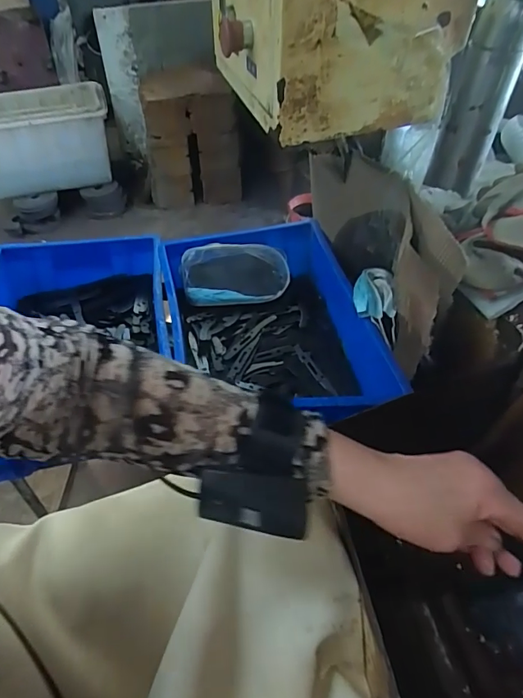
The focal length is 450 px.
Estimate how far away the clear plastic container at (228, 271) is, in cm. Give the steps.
Opposite edges: (181, 276), (289, 271)
True size ≈ 20.3 cm
Size in the image = √((289 − 181)² + (276 − 271)²) = 108 px
Distance from the camera = focal length × true size ÷ size in the image = 450 × 20.3 ÷ 108 = 84.6 cm
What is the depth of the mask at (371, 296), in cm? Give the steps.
Opposite edges: (375, 267), (375, 319)
True size ≈ 7.7 cm
Size in the image = 319 − 267 = 52 px
Distance from the camera = focal length × true size ÷ size in the image = 450 × 7.7 ÷ 52 = 66.6 cm
